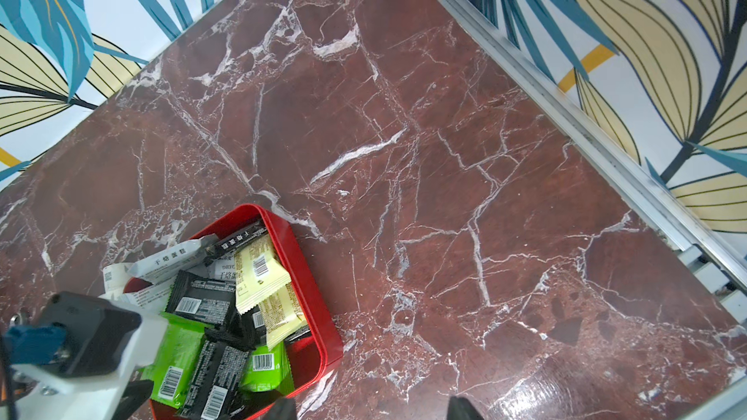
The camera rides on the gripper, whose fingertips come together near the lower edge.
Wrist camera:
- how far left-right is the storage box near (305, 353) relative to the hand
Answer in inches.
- Lining my fingers up with the storage box near (305, 353) takes a sideways move of 3 in to the left.
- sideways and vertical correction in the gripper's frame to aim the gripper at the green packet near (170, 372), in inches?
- To center the green packet near (170, 372) on the tool axis, the gripper moves 8 in to the left and 6 in down.
